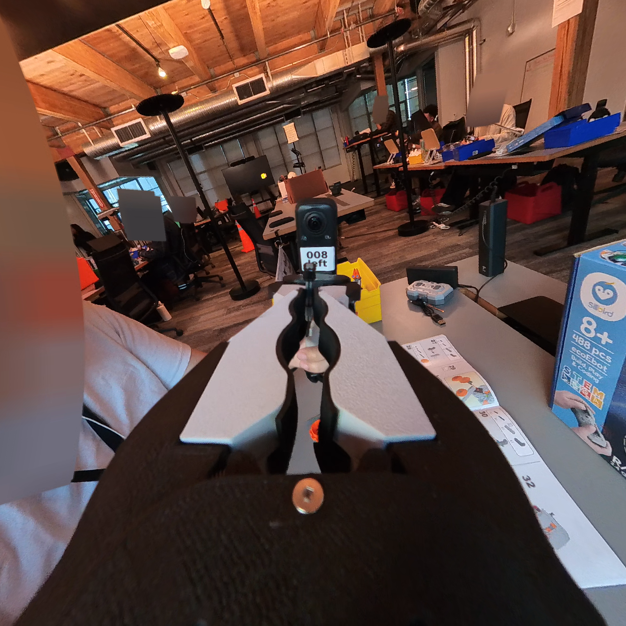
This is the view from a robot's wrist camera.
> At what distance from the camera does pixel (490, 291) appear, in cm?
62 cm
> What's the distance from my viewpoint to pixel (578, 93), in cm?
239 cm
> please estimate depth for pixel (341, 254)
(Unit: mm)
3426 mm
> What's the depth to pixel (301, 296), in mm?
124 mm
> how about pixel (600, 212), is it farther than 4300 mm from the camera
No
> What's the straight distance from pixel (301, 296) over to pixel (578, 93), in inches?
153 in
